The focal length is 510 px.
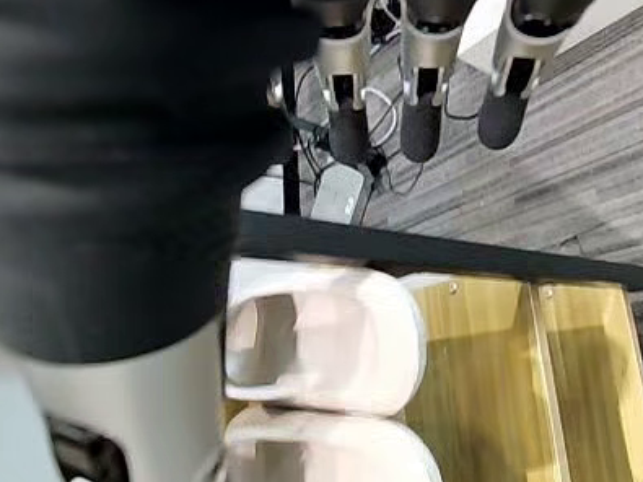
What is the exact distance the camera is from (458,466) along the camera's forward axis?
1.552 feet

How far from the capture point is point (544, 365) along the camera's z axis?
432 mm

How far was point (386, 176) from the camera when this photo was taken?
1027 millimetres

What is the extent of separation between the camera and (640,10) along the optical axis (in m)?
0.668

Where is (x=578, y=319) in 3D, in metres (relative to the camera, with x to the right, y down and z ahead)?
(0.294, 0.091, 0.577)

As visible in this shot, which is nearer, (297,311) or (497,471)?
(297,311)

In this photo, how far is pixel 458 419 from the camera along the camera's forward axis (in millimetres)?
480

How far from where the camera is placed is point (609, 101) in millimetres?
688

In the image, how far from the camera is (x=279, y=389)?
363 millimetres

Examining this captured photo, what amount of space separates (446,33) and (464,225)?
0.757m

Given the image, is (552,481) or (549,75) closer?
(552,481)

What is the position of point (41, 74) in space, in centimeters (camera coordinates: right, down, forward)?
(-2.2, -1.3, 4.1)

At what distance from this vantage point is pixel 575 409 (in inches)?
21.98

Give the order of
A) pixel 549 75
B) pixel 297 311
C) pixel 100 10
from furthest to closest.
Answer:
pixel 549 75 > pixel 297 311 > pixel 100 10

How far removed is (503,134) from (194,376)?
0.155 m

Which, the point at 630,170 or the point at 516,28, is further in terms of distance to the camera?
the point at 630,170

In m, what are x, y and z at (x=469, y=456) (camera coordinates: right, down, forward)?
(0.139, 0.201, 0.466)

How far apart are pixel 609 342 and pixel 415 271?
0.348 metres

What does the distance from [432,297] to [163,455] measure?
0.472 m

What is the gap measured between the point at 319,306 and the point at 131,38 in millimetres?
326

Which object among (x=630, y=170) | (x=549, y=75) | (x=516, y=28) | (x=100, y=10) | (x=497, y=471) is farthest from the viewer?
(x=549, y=75)

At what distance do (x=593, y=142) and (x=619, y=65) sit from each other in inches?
3.99

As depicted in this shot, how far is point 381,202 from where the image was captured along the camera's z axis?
1.030 meters
